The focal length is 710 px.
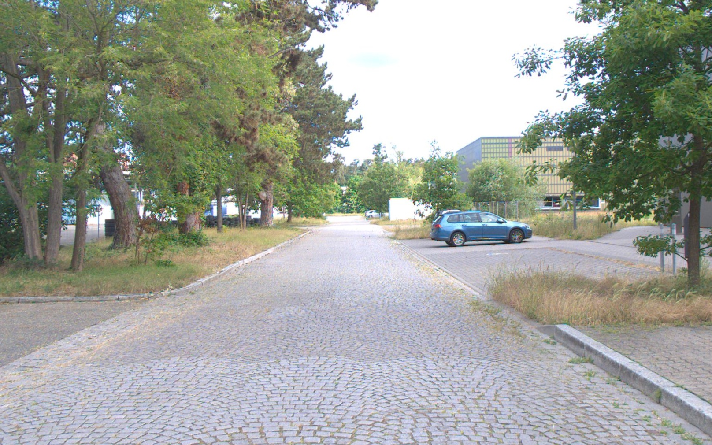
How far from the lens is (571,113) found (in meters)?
10.9

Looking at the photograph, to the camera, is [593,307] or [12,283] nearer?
[593,307]

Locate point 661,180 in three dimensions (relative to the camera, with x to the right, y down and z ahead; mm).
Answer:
(4591, -599, 10672)

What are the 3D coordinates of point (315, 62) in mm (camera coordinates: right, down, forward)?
(-3057, -11564, 53712)

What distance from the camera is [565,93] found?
11.7m

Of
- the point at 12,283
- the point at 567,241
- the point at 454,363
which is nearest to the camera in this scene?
the point at 454,363

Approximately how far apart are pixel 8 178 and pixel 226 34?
7117 mm

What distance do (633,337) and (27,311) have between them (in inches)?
370

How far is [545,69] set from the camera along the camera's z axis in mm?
11249

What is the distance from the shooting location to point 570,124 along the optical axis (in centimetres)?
1099

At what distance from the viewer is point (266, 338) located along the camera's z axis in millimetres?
8632

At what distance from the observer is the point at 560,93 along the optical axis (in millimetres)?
11766

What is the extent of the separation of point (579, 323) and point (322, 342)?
324cm

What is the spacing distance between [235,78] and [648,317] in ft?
32.5

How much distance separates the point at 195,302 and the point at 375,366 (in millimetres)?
6609

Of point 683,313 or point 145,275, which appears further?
point 145,275

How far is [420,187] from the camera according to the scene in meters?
43.1

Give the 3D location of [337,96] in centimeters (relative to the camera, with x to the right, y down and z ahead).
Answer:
(-138, -905, 5359)

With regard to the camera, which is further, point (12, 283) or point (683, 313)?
point (12, 283)

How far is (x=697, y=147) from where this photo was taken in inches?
375

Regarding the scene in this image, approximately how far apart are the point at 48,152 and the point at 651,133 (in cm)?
1074

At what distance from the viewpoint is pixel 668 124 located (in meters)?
9.73

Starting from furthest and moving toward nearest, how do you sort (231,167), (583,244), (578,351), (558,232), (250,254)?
(231,167), (558,232), (583,244), (250,254), (578,351)
